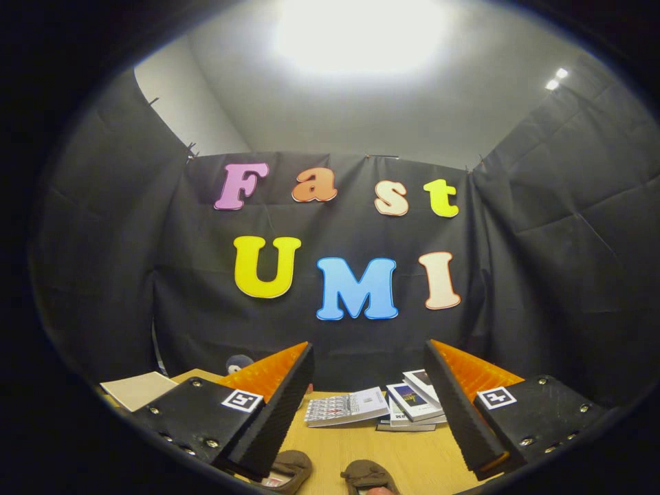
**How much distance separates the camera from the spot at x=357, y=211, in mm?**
1048 mm

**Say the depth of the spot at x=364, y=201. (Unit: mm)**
1067 mm

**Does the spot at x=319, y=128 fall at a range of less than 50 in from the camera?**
no

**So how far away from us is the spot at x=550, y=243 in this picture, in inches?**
19 in

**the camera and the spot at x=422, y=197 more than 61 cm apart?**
yes

